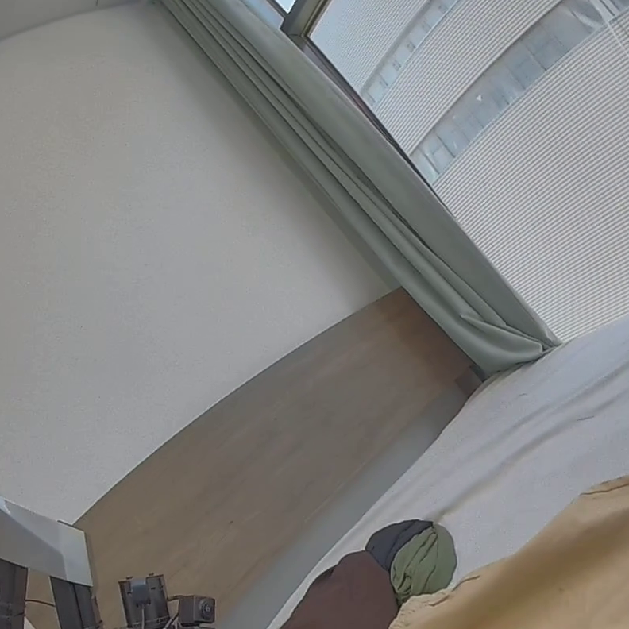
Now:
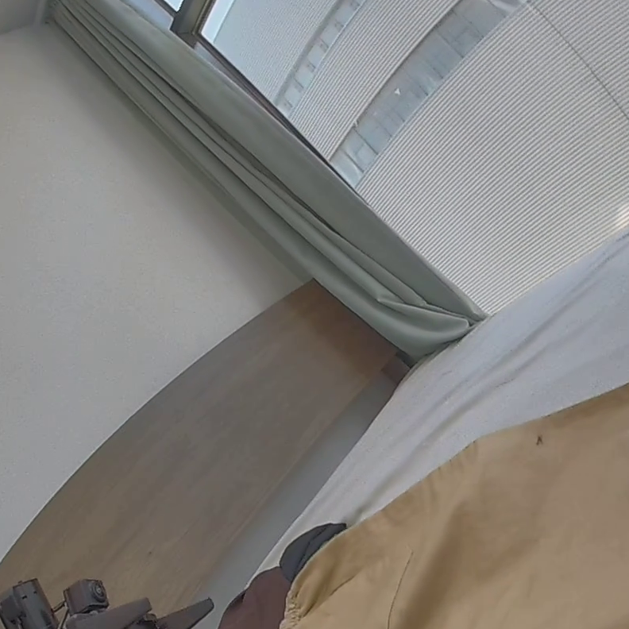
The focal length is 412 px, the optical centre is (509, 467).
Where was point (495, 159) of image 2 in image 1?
[584, 198]
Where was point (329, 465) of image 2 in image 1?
[401, 462]
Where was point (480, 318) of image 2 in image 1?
[554, 344]
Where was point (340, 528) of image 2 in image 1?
[426, 525]
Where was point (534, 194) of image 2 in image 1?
[616, 234]
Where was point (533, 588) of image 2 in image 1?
[618, 592]
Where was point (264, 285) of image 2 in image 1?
[356, 288]
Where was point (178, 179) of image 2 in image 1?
[280, 177]
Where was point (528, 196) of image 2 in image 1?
[611, 236]
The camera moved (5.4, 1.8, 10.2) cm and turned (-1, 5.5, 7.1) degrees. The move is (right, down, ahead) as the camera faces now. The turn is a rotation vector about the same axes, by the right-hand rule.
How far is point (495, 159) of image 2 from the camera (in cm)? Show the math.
Same point in image 1: (584, 198)
Lens distortion: too large to triangulate
Estimated depth ≈ 96.6 cm
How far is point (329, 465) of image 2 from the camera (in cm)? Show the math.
Same point in image 1: (401, 462)
Lens distortion: too large to triangulate
Estimated depth ≈ 109.5 cm
